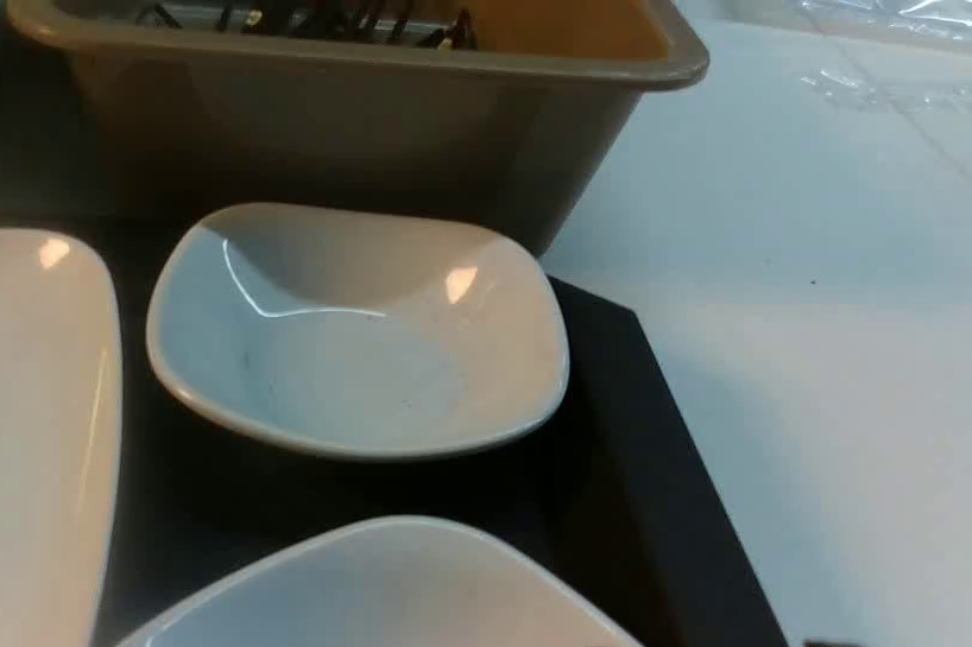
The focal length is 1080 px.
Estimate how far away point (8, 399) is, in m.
0.32
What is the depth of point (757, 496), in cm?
33.9
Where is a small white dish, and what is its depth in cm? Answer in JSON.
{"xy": [357, 330], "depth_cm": 36.8}
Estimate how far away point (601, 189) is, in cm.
48.2
